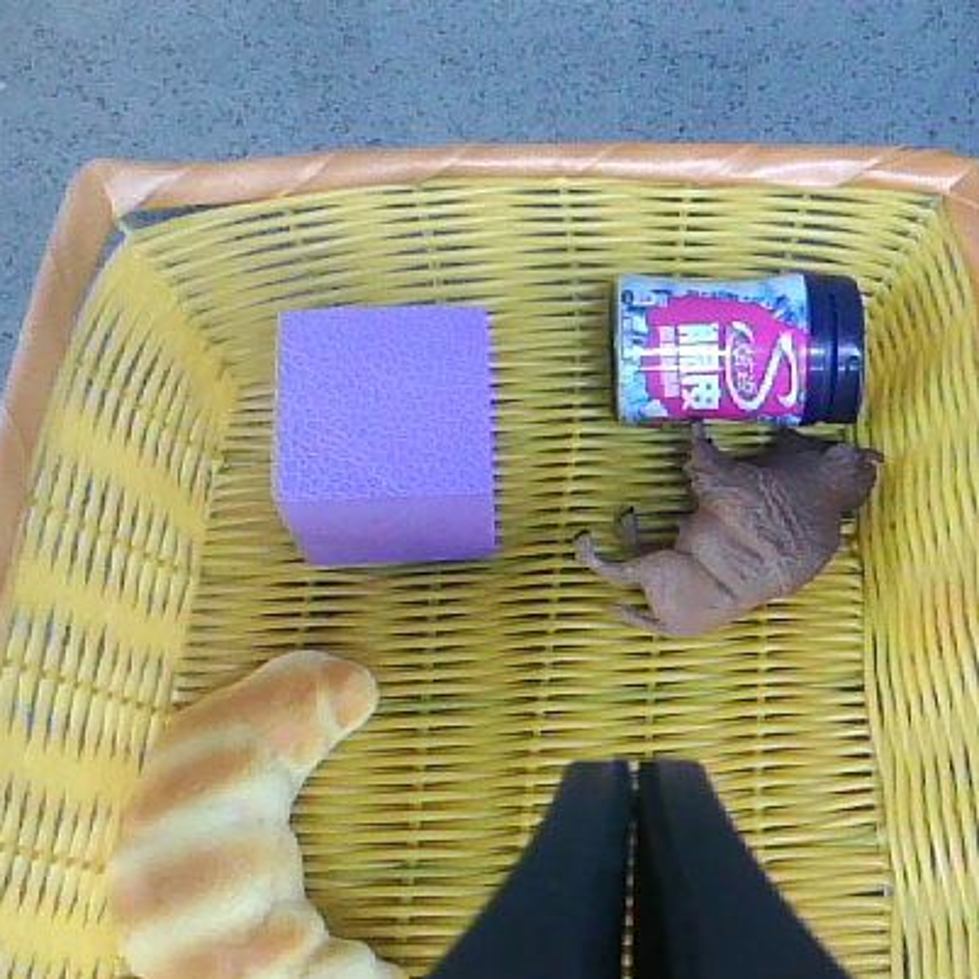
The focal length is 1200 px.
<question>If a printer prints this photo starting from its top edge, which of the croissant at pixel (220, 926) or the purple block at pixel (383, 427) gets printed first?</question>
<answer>the purple block</answer>
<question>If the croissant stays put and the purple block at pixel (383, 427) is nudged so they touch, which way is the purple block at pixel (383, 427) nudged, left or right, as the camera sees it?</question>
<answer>left</answer>
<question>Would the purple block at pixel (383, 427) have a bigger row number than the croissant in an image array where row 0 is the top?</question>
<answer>no</answer>
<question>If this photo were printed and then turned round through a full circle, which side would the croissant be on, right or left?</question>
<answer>left</answer>
